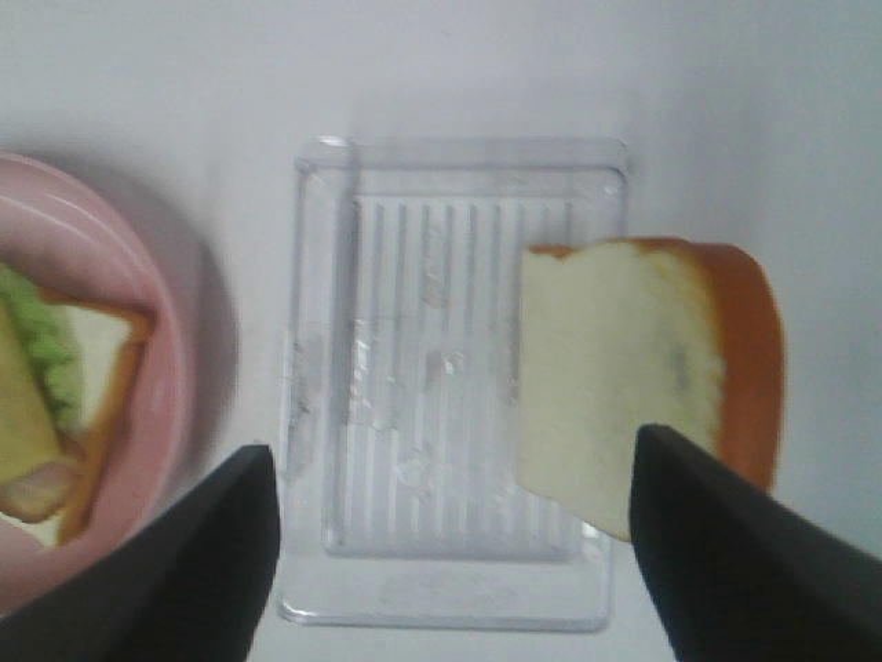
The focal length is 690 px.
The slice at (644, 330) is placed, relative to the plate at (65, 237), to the right in this shot.
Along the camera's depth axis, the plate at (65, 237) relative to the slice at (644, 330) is farther.
